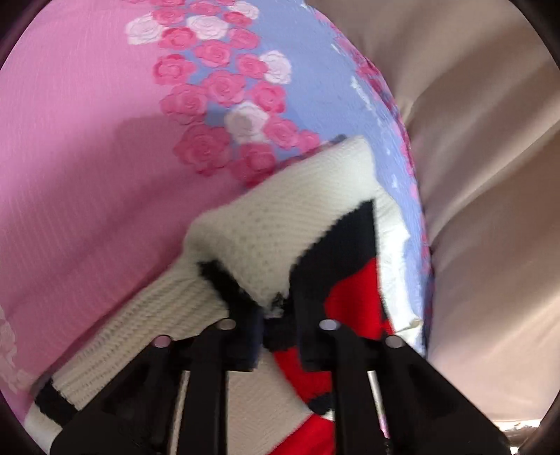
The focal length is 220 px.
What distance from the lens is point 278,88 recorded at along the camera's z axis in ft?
0.543

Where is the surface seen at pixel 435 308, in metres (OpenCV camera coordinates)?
(0.370, 0.185, 0.382)

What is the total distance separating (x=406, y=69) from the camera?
0.749ft

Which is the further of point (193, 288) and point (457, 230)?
point (457, 230)

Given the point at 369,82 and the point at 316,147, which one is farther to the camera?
the point at 369,82

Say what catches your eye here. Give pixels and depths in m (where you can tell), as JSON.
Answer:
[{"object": "cream knit sweater", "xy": [280, 224], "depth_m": 0.105}, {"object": "pink bedspread", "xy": [70, 175]}, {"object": "beige curtain", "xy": [490, 175]}]

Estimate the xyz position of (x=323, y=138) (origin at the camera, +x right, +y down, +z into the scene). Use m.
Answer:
(0.044, -0.090, 0.196)

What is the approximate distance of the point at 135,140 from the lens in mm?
103

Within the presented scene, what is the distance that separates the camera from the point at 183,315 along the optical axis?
0.102 m

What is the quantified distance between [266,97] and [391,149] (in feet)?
0.742

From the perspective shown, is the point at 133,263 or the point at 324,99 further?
the point at 324,99

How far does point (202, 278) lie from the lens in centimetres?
11.0

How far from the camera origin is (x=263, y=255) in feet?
0.318

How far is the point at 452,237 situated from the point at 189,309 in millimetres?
440

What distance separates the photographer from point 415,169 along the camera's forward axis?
1.124 ft

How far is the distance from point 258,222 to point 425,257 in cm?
44.0

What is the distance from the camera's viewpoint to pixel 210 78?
5.06 inches

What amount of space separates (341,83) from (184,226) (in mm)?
251
